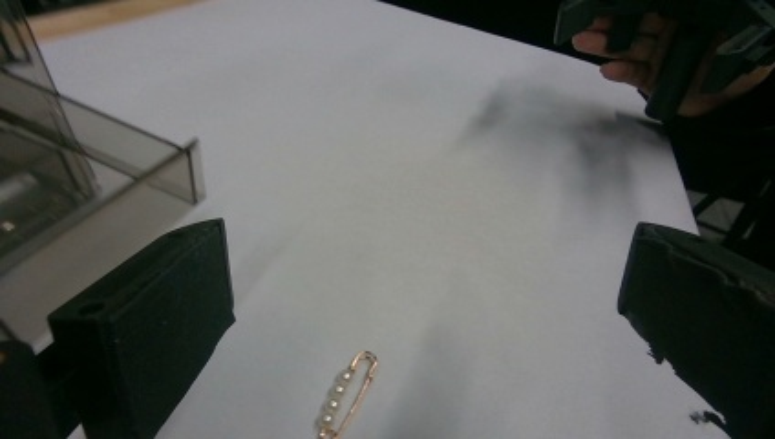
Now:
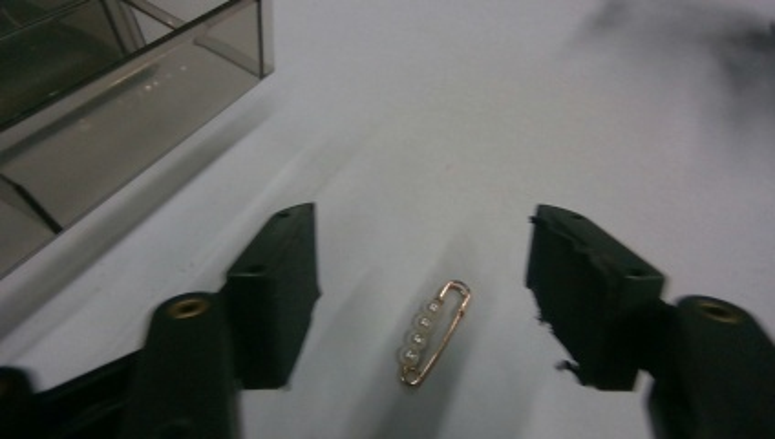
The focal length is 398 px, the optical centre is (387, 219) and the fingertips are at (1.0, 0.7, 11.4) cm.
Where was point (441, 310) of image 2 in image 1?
[353, 377]
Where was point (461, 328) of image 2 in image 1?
[372, 391]
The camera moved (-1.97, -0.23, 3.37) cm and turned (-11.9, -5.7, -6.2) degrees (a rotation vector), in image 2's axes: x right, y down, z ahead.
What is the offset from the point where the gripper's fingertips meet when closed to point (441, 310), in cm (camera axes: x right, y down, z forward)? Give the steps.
Same point in image 1: (353, 377)
Lens distortion: small
Corrected for the turn = (353, 377) rotated by (11.9, 5.7, 6.2) degrees = (382, 285)
Disparity in x = 382 - 441 = -59 px
Pixels from centre = 382 - 387 = -5 px
Depth = (focal length · move right - pixels from centre · move ahead) / disparity = (398 · (-1.97) - (-5) · 3.37) / (-59) = (-784.06 - (-16.85)) / (-59) = -767.21 / (-59) = 13.0 cm
Right of the camera = (x - centre x) · depth / focal length = (441 - 387) · 13.0 / 398 = 1.8 cm
Down from the camera = (y - centre y) · depth / focal length = (310 - 219) · 13.0 / 398 = 3.0 cm
Offset = (right, down, depth) - fingertips = (1.8, 3.0, 13.0) - (1.0, 0.7, 11.4) = (0.8, 2.3, 1.6) cm
Between the fingers? no
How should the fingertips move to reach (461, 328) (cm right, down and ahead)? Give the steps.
Same point in image 1: (372, 391)
Lens distortion: small
Corrected for the turn = (372, 391) rotated by (11.9, 5.7, 6.2) degrees = (398, 299)
Disparity in x = 398 - 461 = -63 px
Pixels from centre = 398 - 387 = 11 px
Depth = (focal length · move right - pixels from centre · move ahead) / disparity = (398 · (-1.97) - 11 · 3.37) / (-63) = (-784.06 - 37.07) / (-63) = -821.13 / (-63) = 13.0 cm
Right of the camera = (x - centre x) · depth / focal length = (461 - 387) · 13.0 / 398 = 2.4 cm
Down from the camera = (y - centre y) · depth / focal length = (328 - 219) · 13.0 / 398 = 3.6 cm
Offset = (right, down, depth) - fingertips = (2.4, 3.6, 13.0) - (1.0, 0.7, 11.4) = (1.4, 2.9, 1.6) cm
Between the fingers? no
